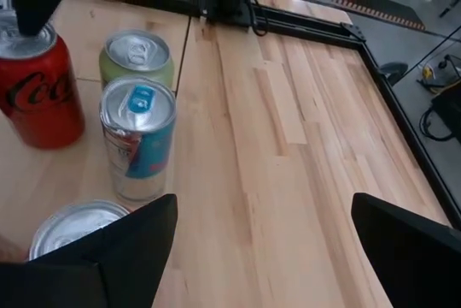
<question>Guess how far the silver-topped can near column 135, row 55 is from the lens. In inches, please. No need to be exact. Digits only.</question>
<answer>9</answer>
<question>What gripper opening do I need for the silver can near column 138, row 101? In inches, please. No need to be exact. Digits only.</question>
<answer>2</answer>
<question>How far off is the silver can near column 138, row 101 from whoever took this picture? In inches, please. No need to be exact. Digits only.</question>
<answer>8</answer>
